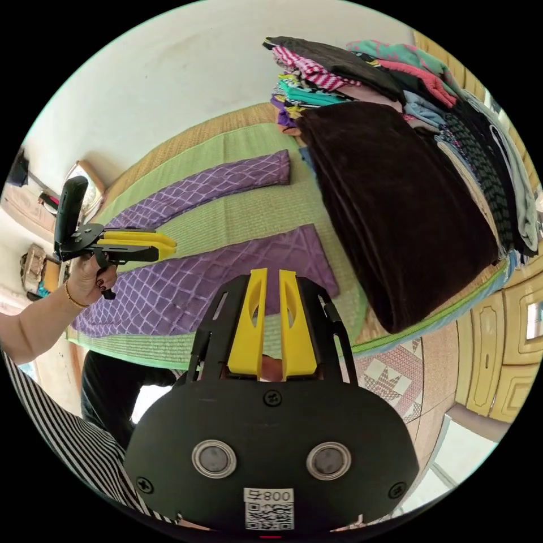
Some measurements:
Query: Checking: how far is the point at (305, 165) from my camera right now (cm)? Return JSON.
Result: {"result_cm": 28.1}
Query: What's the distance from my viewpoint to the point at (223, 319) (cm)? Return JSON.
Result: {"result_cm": 7.8}
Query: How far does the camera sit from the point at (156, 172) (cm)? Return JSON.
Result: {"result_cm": 38.8}
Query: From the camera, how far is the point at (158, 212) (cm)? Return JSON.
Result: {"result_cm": 30.3}
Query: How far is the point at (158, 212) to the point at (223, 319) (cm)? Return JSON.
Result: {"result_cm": 37.9}
